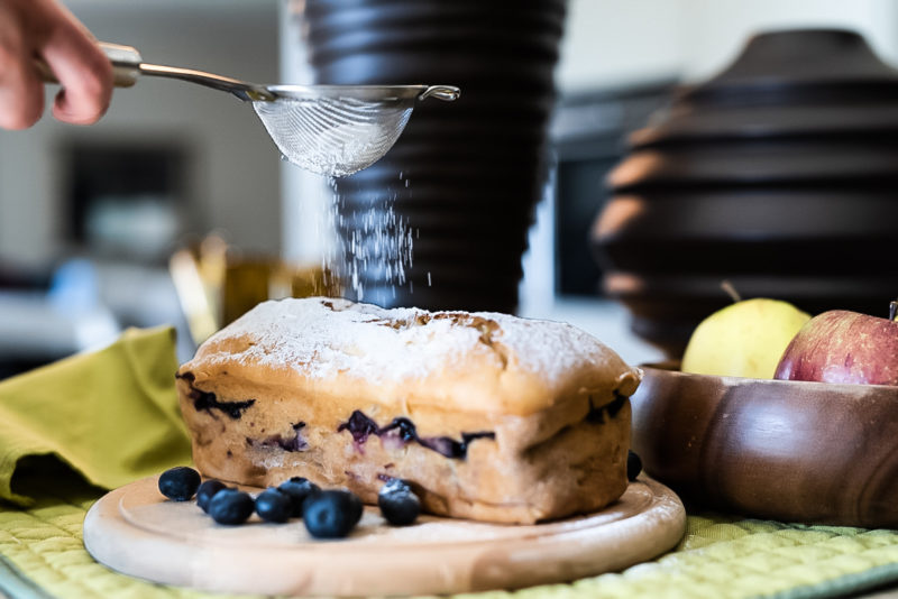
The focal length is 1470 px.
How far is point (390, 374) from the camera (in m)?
0.61
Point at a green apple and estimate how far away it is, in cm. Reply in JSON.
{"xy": [743, 339], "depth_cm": 69.6}
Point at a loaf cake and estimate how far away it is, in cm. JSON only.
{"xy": [413, 408], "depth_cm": 60.4}
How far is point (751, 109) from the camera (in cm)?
80.2
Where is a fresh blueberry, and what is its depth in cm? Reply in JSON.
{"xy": [330, 514], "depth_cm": 55.4}
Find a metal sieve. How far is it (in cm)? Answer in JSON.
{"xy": [303, 110], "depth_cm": 68.4}
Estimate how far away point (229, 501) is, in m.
0.57
